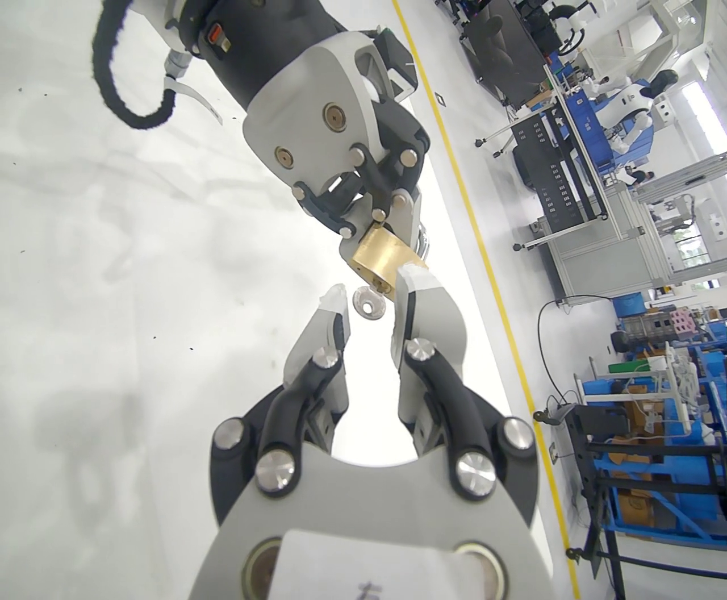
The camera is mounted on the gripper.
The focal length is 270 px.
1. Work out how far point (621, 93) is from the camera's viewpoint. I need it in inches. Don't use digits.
Ninety inches
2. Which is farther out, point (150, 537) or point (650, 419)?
Point (650, 419)
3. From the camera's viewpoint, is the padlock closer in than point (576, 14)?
Yes
